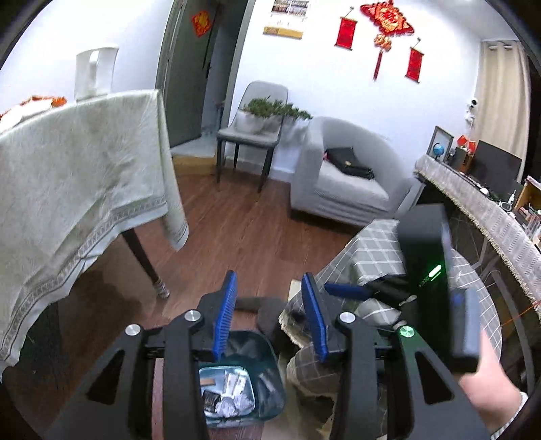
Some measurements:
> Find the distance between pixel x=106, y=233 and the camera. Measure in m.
0.32 meters
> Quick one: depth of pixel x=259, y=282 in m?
0.91 meters
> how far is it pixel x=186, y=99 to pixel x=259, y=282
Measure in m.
2.29 meters
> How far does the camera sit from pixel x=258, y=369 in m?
0.51 meters
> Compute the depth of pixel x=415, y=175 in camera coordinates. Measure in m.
1.51 meters
